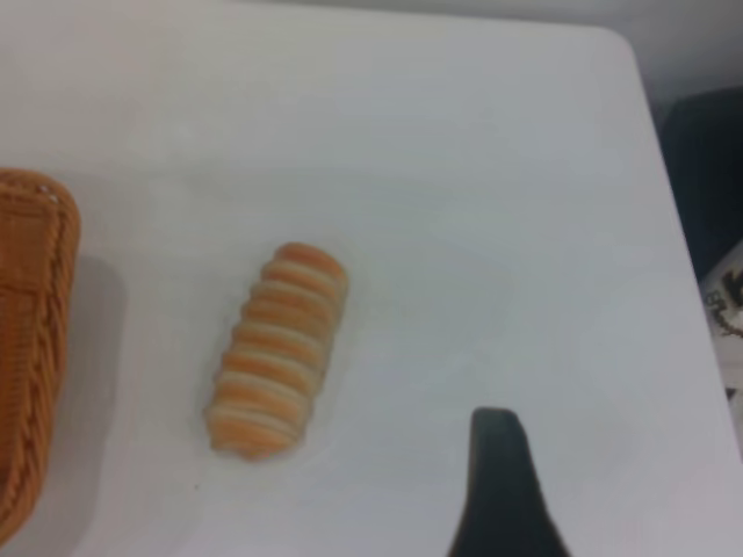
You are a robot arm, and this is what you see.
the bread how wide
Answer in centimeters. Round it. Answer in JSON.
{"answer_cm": 6}

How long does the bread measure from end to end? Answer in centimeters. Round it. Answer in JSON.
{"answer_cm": 14}

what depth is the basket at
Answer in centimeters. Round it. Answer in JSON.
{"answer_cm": 41}

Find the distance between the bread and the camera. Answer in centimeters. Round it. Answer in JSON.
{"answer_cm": 43}

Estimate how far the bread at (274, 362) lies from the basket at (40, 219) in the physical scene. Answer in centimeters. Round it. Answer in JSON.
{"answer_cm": 16}

